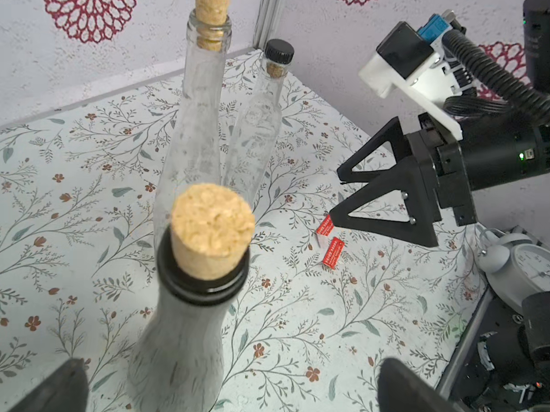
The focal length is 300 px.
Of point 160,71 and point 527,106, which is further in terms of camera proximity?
point 160,71

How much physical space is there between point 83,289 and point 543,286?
68.8cm

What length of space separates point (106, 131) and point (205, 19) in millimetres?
425

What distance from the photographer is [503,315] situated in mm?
536

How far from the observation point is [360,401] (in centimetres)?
39.7

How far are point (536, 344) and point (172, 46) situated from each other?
2.552 feet

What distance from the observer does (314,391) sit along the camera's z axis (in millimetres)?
386

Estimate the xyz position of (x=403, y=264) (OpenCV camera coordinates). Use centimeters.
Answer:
(20.8, 9.0, 53.9)

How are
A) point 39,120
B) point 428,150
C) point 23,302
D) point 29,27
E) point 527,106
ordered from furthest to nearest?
point 39,120 > point 29,27 > point 23,302 > point 428,150 > point 527,106

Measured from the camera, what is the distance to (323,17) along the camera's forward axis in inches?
29.13

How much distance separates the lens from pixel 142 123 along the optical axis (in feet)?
1.791

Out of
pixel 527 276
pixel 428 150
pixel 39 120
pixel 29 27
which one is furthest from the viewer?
pixel 527 276

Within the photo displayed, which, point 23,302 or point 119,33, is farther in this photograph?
point 119,33

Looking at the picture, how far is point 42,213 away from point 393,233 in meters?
0.449

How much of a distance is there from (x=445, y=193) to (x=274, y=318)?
0.266 m

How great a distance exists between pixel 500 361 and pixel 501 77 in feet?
1.339

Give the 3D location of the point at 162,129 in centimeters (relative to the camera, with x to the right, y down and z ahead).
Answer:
(-21.6, -13.6, 55.3)

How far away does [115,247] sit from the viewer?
1.329 feet

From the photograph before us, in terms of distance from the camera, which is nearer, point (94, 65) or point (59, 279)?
point (59, 279)

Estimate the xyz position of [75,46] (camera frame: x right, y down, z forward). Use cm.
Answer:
(-36.2, -27.1, 50.5)

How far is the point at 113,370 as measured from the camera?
0.328 metres

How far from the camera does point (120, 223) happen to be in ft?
1.398

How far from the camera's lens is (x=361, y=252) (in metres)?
0.528
